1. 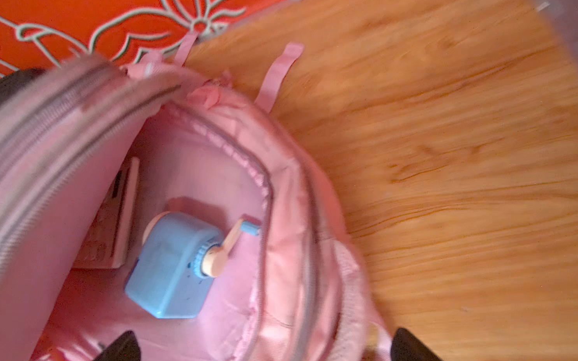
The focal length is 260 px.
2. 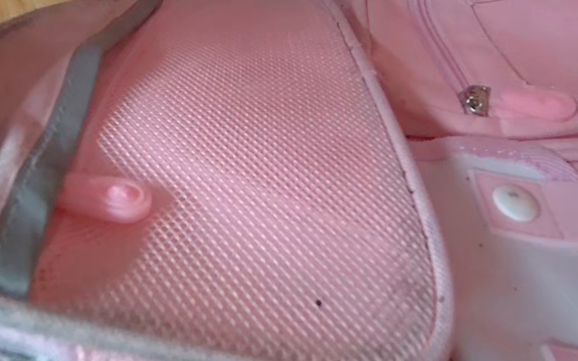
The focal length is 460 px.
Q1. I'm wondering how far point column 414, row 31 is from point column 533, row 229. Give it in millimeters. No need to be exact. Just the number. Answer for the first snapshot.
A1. 232

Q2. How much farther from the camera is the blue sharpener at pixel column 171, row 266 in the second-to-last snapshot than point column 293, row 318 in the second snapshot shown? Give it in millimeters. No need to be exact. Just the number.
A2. 117

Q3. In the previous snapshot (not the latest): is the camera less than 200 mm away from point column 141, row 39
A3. no

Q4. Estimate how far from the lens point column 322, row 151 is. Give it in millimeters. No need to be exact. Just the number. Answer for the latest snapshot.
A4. 138

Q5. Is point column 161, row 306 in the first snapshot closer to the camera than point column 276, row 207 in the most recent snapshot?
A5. no

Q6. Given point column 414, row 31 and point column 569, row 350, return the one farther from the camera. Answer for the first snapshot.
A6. point column 414, row 31

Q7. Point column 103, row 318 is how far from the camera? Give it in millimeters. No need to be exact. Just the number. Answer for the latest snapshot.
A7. 81

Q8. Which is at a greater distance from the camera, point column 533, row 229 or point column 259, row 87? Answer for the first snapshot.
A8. point column 259, row 87

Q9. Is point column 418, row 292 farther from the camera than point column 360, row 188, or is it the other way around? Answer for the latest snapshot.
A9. point column 360, row 188

